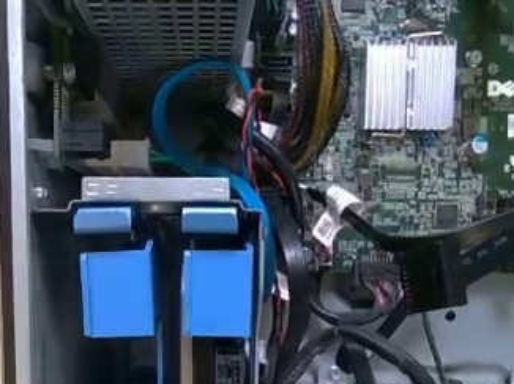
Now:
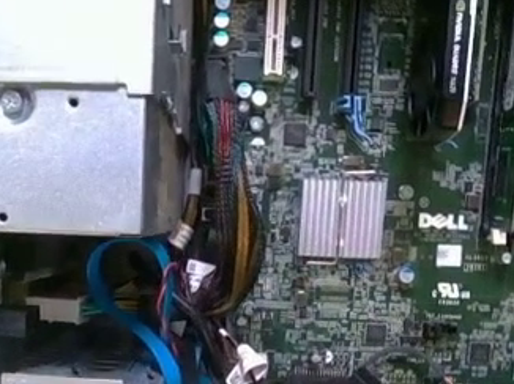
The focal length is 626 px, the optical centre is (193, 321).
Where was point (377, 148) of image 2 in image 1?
[441, 12]
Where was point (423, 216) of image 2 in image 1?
[492, 83]
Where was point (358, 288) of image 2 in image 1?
[426, 165]
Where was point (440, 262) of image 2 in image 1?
[511, 133]
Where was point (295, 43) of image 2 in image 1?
out of view
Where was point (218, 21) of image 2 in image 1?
out of view
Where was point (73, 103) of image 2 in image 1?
out of view
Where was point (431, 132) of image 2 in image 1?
out of view
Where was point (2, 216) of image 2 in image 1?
out of view
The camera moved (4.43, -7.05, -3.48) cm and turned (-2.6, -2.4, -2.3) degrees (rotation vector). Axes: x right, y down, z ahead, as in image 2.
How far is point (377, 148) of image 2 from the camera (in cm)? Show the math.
In image 1: (441, 12)
Lens distortion: small
With the camera's turn undone = (441, 12) rotated by (2.6, 2.4, 2.3) degrees = (492, -19)
Shift in y = -19 - 148 = -167 px
Pixels from centre = -19 - 321 = -340 px
Depth = (focal length * move down - pixels from centre * move ahead) / shift = (626 * (-7.05) - (-340) * (-3.48)) / (-167) = (-4413.3 - 1183.2) / (-167) = -5596.5 / (-167) = 33.5 cm
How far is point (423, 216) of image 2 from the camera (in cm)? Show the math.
In image 1: (492, 83)
Lens distortion: small
With the camera's turn undone = (492, 83) rotated by (2.6, 2.4, 2.3) degrees = (541, 58)
Shift in y = 58 - 216 = -158 px
Pixels from centre = 58 - 321 = -263 px
Depth = (focal length * move down - pixels from centre * move ahead) / shift = (626 * (-7.05) - (-263) * (-3.48)) / (-158) = (-4413.3 - 915.24) / (-158) = -5328.54 / (-158) = 33.7 cm
